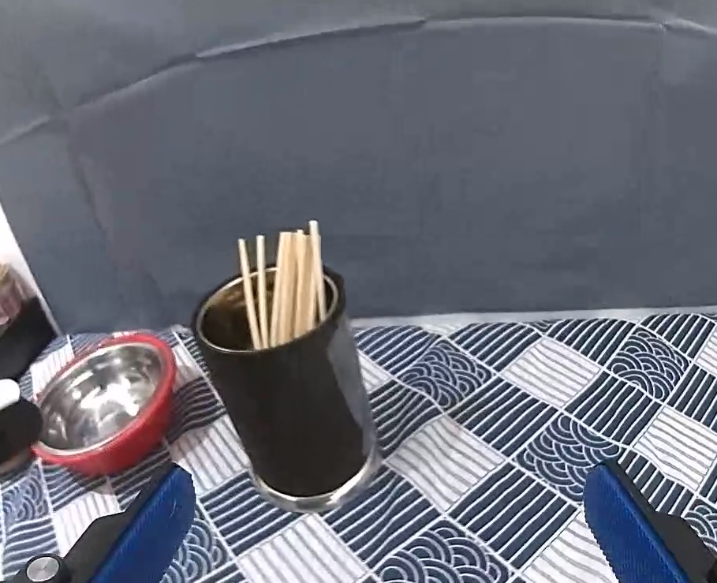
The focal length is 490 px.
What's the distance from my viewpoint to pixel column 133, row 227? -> 528 mm
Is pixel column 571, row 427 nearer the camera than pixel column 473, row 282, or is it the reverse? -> Pixel column 571, row 427
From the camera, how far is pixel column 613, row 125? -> 382 mm
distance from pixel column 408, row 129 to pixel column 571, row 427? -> 303 mm
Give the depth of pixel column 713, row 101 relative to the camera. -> 341 mm
